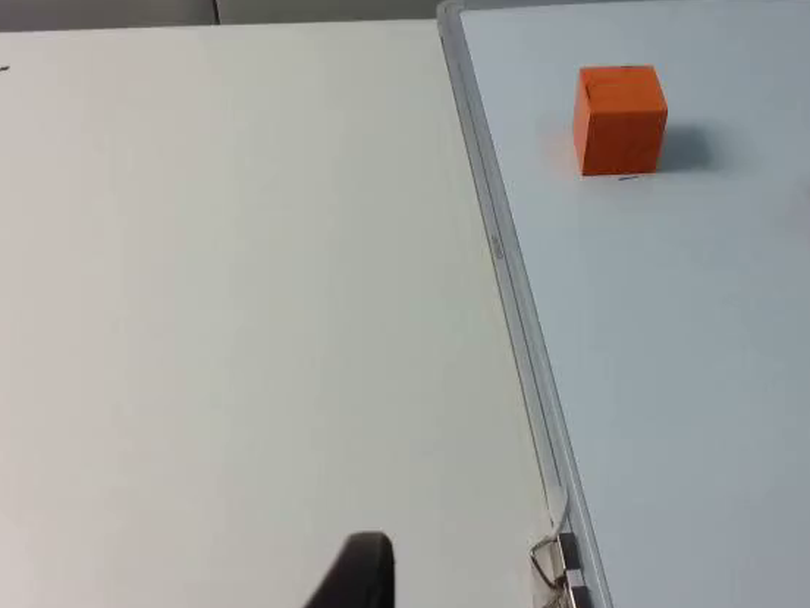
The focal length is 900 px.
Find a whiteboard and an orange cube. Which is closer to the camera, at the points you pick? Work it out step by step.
Whiteboard: at (697, 381), depth ≈ 49.3 cm
Orange cube: at (618, 118), depth ≈ 57.0 cm
Depths: 49.3 < 57.0
Closer to the camera: whiteboard
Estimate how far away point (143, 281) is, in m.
0.538
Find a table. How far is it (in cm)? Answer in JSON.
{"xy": [228, 291], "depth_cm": 53.4}
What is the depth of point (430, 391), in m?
0.489
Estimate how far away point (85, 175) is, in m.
0.601
